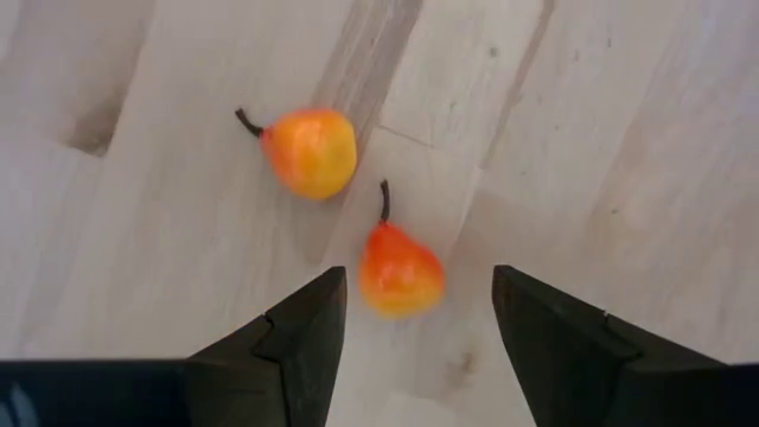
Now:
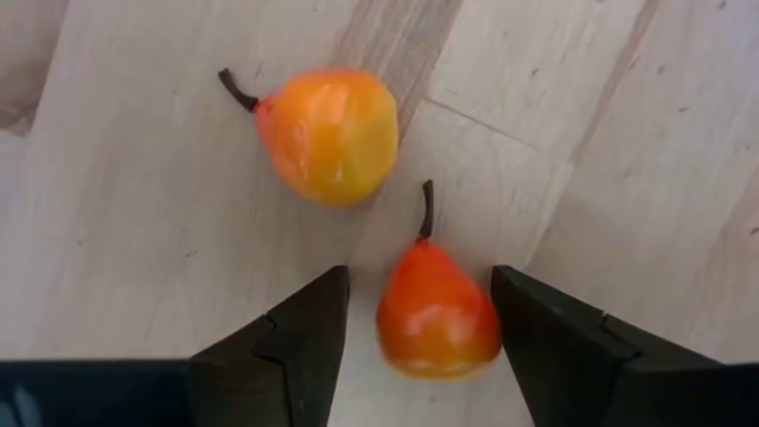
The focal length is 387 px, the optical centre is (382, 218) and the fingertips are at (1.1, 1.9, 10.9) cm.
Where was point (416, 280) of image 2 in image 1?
[383, 249]
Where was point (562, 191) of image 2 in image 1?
[476, 187]
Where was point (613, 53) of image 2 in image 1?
[505, 91]
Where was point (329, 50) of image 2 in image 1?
[310, 94]
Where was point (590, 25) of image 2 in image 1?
[487, 73]
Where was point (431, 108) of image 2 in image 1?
[382, 132]
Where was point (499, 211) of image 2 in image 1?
[434, 202]
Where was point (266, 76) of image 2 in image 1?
[268, 112]
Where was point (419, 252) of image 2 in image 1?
[382, 230]
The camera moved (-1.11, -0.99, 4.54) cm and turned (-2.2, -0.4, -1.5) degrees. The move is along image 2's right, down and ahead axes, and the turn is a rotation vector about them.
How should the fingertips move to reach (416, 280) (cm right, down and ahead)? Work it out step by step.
Same point in image 1: (383, 249)
Lens distortion: small
With the camera's turn undone = (383, 249) rotated by (2.2, 0.4, 1.5) degrees = (385, 234)
Disparity in y = 234 − 280 = -46 px
Pixels from centre = 234 − 218 = 16 px
Depth = (focal length × move down − pixels from centre × move ahead) / disparity = (387 × (-0.99) − 16 × 4.54) / (-46) = (-383.13 − 72.64) / (-46) = -455.77 / (-46) = 9.9 cm
Right of the camera = (x − centre x) × depth / focal length = (416 − 382) × 9.9 / 387 = 0.9 cm
Down from the camera = (y − centre y) × depth / focal length = (280 − 218) × 9.9 / 387 = 1.6 cm
From the fingertips = (right, down, depth) − fingertips = (0.9, 1.6, 9.9) − (1.1, 1.9, 10.9) = (-0.2, -0.3, -1.0) cm
Between the fingers? yes
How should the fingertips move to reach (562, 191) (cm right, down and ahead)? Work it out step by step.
Same point in image 1: (476, 187)
Lens distortion: small
With the camera's turn undone = (476, 187) rotated by (2.2, 0.4, 1.5) degrees = (480, 174)
Disparity in x = 480 − 562 = -82 px
Pixels from centre = 480 − 382 = 98 px
Depth = (focal length × move right − pixels from centre × move ahead) / disparity = (387 × (-1.11) − 98 × 4.54) / (-82) = (-429.57 − 444.92) / (-82) = -874.49 / (-82) = 10.7 cm
Right of the camera = (x − centre x) × depth / focal length = (562 − 382) × 10.7 / 387 = 5.0 cm
Down from the camera = (y − centre y) × depth / focal length = (191 − 218) × 10.7 / 387 = -0.7 cm
From the fingertips = (right, down, depth) − fingertips = (5.0, -0.7, 10.7) − (1.1, 1.9, 10.9) = (3.9, -2.6, -0.2) cm
Between the fingers? no
